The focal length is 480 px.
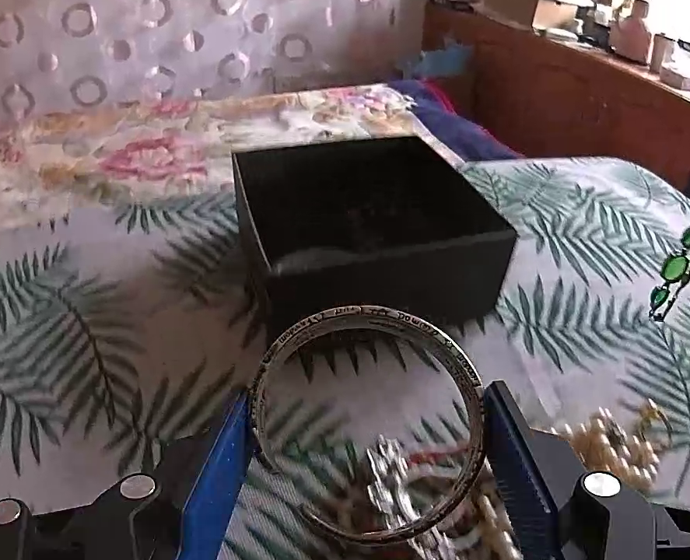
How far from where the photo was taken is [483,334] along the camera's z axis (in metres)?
0.251

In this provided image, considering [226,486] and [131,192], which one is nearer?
[226,486]

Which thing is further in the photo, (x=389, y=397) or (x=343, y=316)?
(x=389, y=397)

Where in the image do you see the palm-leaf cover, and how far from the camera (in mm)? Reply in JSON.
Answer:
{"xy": [683, 365], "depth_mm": 231}

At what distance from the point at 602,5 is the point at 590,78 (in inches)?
21.49

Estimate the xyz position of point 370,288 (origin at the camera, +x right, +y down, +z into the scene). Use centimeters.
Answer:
(1.2, 0.4, 21.8)

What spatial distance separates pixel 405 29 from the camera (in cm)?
205.7

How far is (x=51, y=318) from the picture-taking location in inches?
9.62

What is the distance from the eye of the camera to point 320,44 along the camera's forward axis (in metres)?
1.977

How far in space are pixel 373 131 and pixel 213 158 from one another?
0.426 m

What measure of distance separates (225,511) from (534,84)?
6.013 feet

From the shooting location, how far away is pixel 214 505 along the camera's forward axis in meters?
0.082

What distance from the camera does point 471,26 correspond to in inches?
70.67

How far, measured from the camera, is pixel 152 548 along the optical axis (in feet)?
0.210

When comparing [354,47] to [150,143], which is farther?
[354,47]

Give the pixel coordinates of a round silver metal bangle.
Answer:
[372,428]

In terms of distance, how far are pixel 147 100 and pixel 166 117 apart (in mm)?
764

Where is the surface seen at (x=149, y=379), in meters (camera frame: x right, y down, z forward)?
(-0.096, 0.049, 0.218)

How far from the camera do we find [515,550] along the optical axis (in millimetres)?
147
